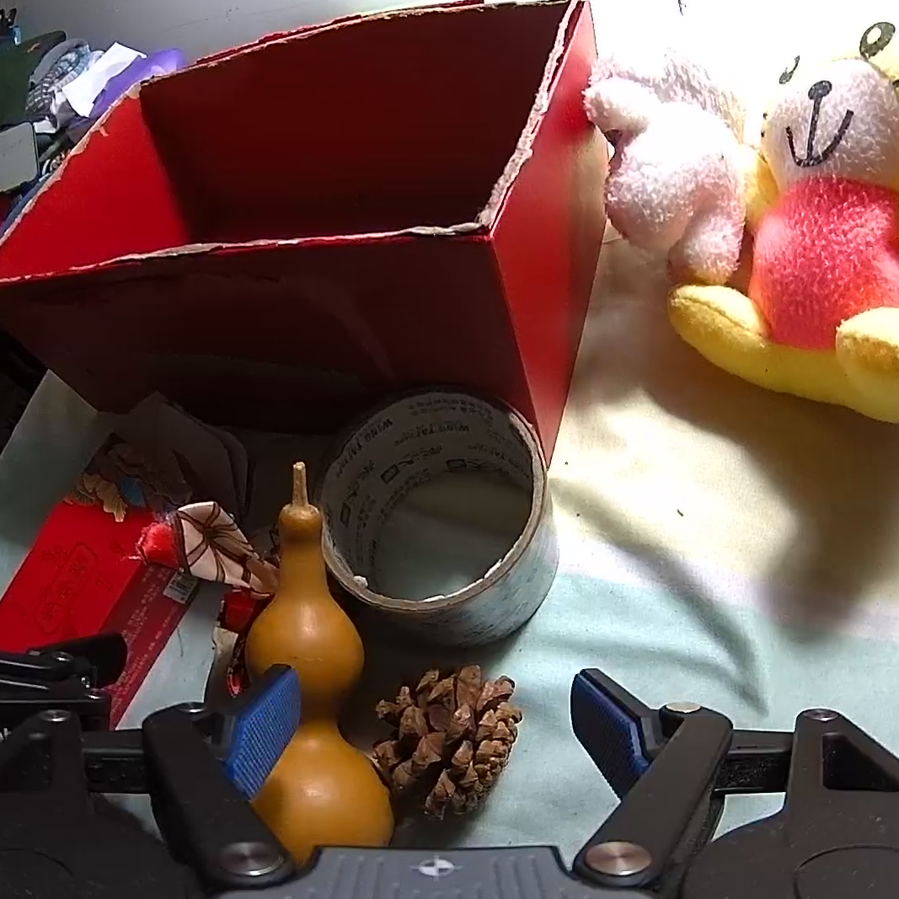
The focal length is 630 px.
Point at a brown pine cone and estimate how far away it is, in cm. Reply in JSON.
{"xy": [450, 735], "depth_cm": 18.1}
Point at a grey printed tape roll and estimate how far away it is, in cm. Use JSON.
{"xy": [447, 550], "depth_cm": 25.9}
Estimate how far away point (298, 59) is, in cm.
28.0
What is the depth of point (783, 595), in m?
0.216
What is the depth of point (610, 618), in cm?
23.2
